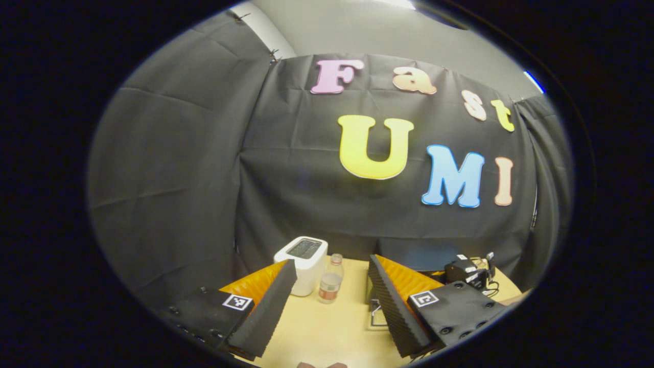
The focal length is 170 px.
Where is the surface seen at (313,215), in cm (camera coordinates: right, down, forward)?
(-6.6, 15.7, 76.7)

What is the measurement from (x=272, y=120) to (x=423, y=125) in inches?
31.29

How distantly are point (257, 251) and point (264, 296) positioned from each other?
890 mm

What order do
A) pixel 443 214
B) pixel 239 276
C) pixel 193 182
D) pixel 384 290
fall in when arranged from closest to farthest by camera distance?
pixel 384 290, pixel 193 182, pixel 443 214, pixel 239 276

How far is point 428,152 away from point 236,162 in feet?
3.142

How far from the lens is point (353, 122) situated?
731 millimetres

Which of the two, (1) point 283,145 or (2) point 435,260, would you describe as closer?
(2) point 435,260

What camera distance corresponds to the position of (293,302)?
414 millimetres

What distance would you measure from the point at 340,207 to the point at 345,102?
0.611m

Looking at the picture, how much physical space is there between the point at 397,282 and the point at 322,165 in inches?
27.35

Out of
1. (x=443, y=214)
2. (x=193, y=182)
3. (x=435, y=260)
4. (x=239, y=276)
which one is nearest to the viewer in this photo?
(x=435, y=260)

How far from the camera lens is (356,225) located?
0.733 m

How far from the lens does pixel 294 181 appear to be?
77.5 cm

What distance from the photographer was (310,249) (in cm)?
54.5

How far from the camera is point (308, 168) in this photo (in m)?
0.765

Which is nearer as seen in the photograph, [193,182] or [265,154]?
[193,182]

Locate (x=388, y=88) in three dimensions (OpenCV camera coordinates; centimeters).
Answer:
(33.6, -61.5, 69.5)

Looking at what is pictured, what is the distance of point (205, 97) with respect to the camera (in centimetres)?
45.6

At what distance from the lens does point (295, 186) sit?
776 mm

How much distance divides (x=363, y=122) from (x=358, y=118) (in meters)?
0.034

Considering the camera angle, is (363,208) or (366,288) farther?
(363,208)

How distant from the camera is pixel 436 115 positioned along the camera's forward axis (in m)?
0.634

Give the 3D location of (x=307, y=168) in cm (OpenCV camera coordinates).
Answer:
(-9.2, -10.0, 76.6)
